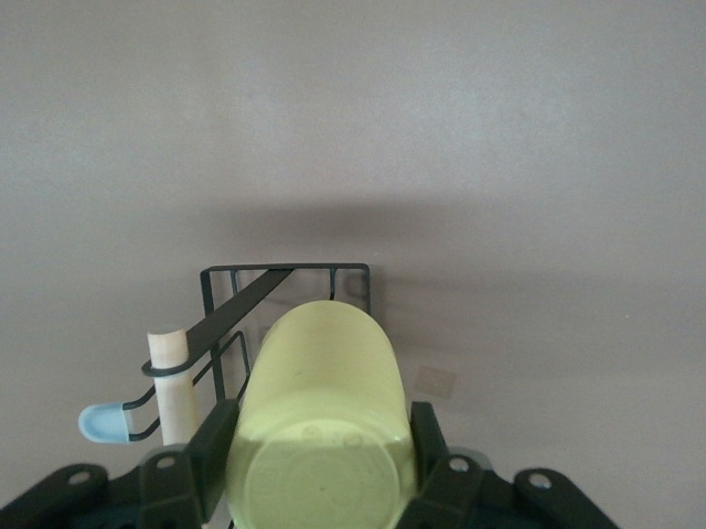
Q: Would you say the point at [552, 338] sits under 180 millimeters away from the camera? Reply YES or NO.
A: NO.
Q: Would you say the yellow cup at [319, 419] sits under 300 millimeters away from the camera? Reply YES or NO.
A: YES.
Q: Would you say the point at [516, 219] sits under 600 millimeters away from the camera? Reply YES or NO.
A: YES.
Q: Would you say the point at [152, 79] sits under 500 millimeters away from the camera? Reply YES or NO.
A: YES.
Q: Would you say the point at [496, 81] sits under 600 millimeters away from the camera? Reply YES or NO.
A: YES.
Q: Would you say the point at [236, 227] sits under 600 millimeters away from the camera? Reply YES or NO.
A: YES.
